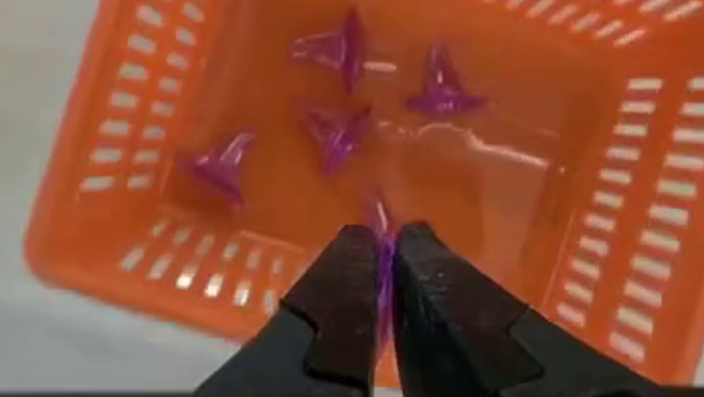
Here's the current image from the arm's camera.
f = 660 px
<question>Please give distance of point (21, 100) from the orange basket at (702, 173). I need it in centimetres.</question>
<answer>18.9 cm.</answer>
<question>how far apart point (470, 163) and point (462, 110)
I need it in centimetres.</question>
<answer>1.6 cm.</answer>
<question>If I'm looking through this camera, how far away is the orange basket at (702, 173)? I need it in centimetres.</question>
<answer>16.2 cm.</answer>
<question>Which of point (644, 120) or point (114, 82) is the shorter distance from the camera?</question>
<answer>Point (114, 82).</answer>
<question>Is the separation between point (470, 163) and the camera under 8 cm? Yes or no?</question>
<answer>No.</answer>
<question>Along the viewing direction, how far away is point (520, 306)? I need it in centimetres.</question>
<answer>7.8 cm.</answer>
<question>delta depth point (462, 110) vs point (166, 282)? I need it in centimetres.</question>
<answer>4.6 cm.</answer>
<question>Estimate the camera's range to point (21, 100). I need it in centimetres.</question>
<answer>19.2 cm.</answer>
